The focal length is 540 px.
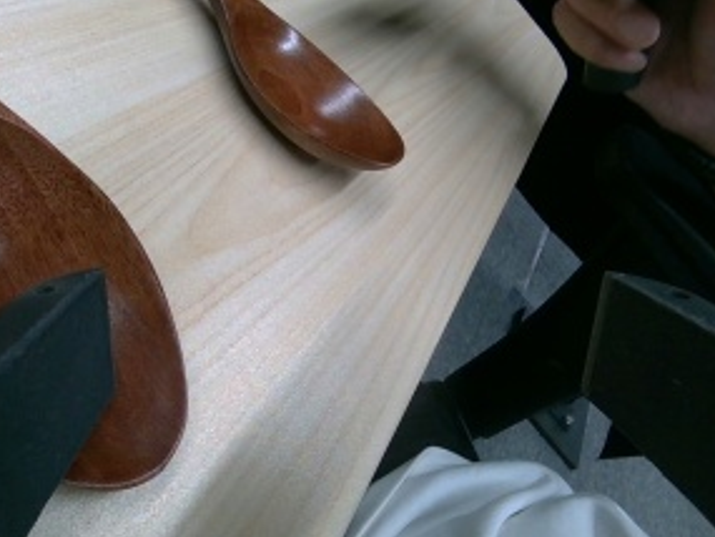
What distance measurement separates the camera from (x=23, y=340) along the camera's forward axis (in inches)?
2.22

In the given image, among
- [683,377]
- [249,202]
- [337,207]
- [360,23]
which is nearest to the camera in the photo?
[683,377]

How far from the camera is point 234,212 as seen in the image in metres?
0.137

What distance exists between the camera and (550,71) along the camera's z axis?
367 mm

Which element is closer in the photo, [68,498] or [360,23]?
[68,498]

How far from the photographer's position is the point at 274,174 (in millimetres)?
153

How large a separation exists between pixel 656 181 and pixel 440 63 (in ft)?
0.532

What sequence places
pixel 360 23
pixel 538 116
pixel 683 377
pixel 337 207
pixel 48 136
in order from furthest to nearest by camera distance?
pixel 538 116, pixel 360 23, pixel 337 207, pixel 48 136, pixel 683 377

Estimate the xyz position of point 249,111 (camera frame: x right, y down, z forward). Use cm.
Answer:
(-3.2, -4.6, 15.7)

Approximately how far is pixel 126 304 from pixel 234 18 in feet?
0.339

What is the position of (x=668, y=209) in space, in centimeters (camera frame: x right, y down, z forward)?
(17.4, -3.3, 32.5)

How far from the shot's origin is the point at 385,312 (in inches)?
6.24

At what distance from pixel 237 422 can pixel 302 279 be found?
0.043 meters

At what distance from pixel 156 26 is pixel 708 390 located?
15.0 centimetres

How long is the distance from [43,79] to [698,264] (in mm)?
333

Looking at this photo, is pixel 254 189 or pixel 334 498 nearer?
pixel 334 498

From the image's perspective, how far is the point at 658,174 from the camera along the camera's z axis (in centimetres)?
34.1

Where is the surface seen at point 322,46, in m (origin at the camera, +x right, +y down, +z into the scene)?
(-0.013, -0.082, 0.198)

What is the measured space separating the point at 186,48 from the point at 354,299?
0.087 metres

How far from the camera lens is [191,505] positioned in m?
0.099

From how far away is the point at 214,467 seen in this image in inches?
4.14

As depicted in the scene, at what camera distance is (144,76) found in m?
0.136

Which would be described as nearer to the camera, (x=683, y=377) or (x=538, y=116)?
(x=683, y=377)
